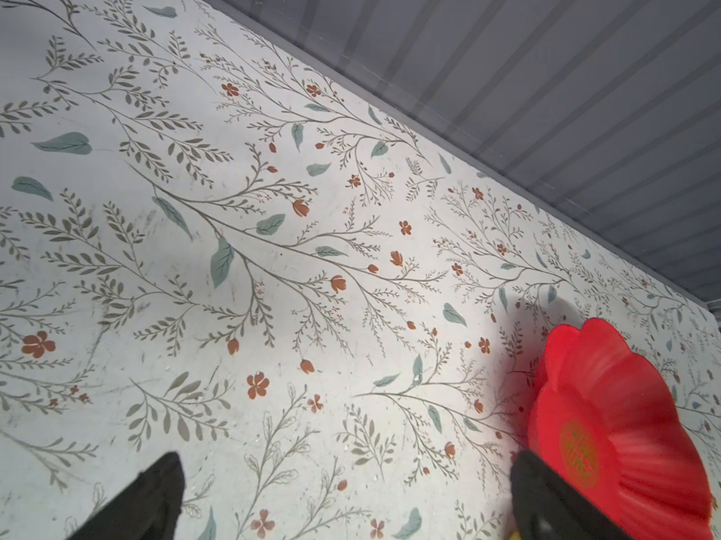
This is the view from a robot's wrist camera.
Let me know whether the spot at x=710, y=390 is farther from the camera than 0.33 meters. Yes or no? Yes.
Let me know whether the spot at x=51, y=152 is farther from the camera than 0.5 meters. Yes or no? No.
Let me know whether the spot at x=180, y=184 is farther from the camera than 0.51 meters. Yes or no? No.
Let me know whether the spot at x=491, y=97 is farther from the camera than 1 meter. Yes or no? No.
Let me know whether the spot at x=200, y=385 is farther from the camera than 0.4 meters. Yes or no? No.
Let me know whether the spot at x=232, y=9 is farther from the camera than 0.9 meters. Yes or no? No.
